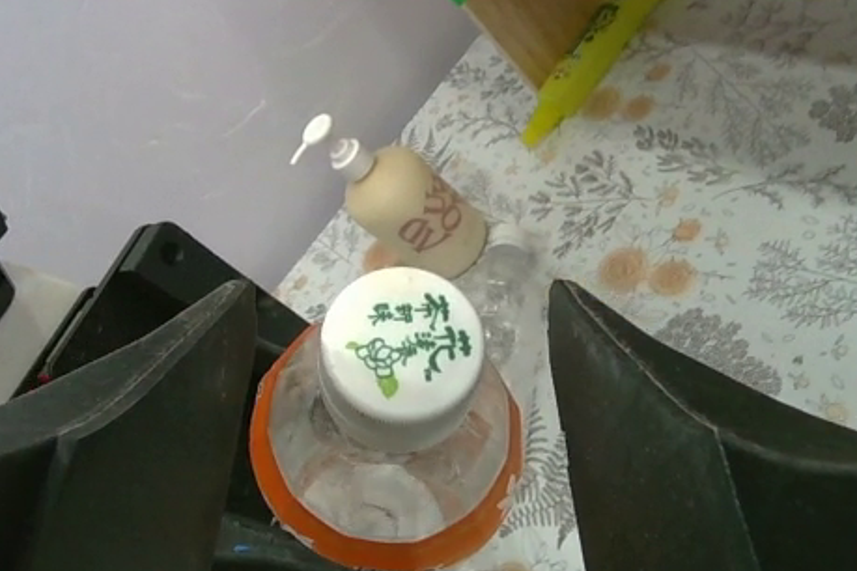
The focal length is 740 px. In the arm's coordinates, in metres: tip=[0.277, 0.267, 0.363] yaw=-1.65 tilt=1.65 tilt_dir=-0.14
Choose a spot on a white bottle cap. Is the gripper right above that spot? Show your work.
White bottle cap: at (400, 334)
Going straight down, the gripper lands at: (400, 298)
Error right in the image ~ -0.001 m
Error up in the image ~ -0.008 m
Image right, in the arm's axes = (cos(yaw), sin(yaw)) = (cos(-1.65), sin(-1.65)) = (-0.079, -0.997)
Image up, in the arm's axes = (-sin(yaw), cos(yaw)) = (0.997, -0.079)
Move = error right * image right + error up * image up = -0.001 * (-0.079, -0.997) + (-0.008) * (0.997, -0.079) = (-0.008, 0.002) m
Goal = tip + move = (0.277, 0.267) + (-0.008, 0.002) = (0.269, 0.269) m
Length of the move = sqrt((-0.008)**2 + 0.002**2) = 0.008 m
Lined up (within 0.02 m)? 0.008 < 0.02, so yes
